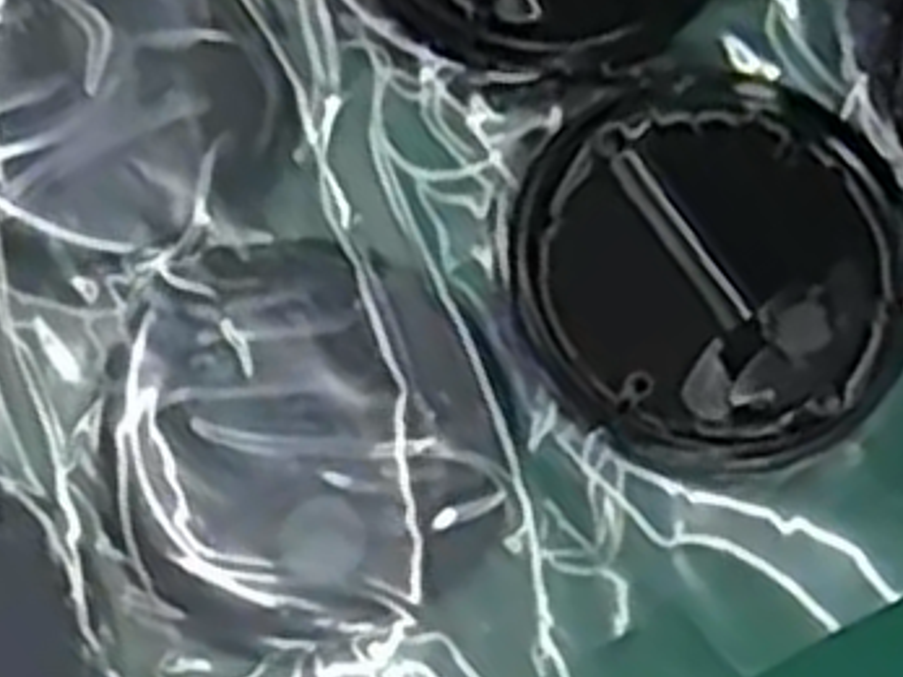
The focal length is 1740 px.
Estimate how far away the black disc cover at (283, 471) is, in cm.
32.1
